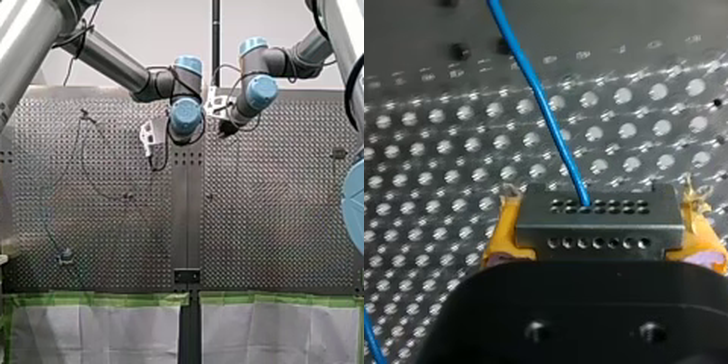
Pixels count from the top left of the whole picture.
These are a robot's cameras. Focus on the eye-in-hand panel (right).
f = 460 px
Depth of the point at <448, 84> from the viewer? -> 294 millimetres.
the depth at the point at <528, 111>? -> 281 millimetres.
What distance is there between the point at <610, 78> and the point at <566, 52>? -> 29 millimetres.
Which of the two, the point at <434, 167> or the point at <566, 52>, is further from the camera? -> The point at <434, 167>.
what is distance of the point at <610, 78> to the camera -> 258 millimetres.
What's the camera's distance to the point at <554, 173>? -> 287 millimetres.
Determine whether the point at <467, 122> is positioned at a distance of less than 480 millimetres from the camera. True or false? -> True.
